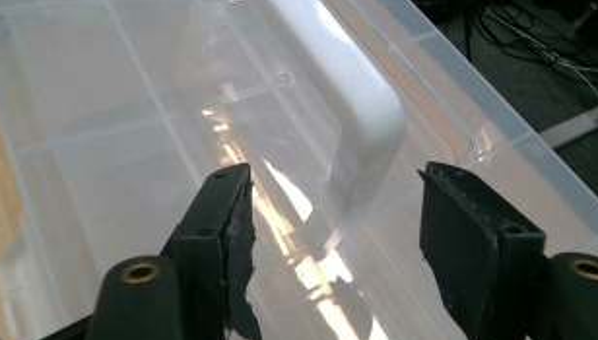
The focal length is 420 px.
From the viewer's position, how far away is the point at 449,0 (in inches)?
59.68

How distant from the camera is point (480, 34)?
165.0cm

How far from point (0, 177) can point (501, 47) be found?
1.739 m

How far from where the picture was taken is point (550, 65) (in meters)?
1.635

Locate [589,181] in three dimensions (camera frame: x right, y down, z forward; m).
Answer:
(0.936, 0.038, 1.346)

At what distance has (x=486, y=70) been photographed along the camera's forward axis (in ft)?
5.047

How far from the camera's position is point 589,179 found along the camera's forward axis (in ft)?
4.439

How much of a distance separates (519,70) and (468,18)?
11.77 inches

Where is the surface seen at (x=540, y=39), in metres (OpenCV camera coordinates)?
(0.990, -0.533, 1.706)

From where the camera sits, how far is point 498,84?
1508 mm

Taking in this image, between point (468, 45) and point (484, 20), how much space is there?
20.5cm

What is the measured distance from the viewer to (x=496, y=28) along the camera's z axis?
169.2cm

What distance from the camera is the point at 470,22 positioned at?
5.500ft

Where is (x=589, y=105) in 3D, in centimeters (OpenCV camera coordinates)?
(107.6, -23.8, 154.3)

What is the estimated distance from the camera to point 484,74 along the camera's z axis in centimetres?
152.2
